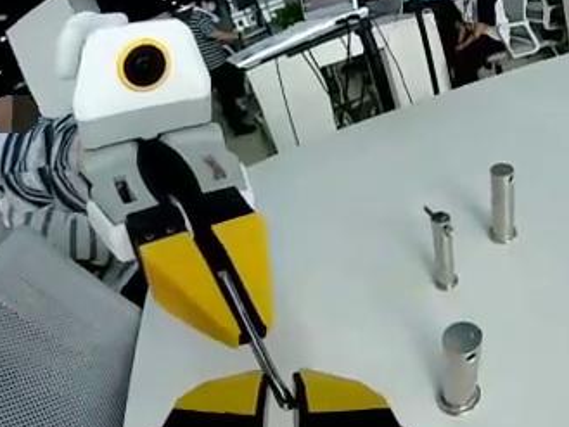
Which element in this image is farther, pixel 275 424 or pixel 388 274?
pixel 388 274

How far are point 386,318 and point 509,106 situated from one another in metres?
0.429

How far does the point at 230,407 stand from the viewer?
0.084 metres

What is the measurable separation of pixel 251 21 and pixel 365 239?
15.402ft

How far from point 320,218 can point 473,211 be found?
0.535 feet

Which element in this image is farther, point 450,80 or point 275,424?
point 450,80

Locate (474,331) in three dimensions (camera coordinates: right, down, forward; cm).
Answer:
(9.0, 5.5, 14.9)

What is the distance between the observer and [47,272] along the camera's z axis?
300mm

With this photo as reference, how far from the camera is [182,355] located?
11.30 inches

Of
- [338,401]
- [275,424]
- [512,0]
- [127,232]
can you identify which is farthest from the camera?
[512,0]

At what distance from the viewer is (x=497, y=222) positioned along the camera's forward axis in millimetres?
265

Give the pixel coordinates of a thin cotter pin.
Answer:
(270, 367)

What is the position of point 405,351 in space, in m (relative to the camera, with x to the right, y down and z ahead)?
(0.082, 0.092, 0.224)

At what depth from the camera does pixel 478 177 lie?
35.9 cm

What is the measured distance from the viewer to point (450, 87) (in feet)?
6.605

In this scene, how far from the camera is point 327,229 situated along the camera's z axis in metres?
0.379

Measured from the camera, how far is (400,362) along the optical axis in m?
0.219

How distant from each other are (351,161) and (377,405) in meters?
0.432
